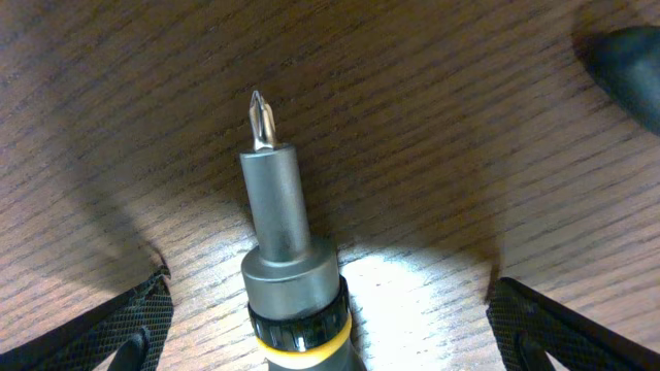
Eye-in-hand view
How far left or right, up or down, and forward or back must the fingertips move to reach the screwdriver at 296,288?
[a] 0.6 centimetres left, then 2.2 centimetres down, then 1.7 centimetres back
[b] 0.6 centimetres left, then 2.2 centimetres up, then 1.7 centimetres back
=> b
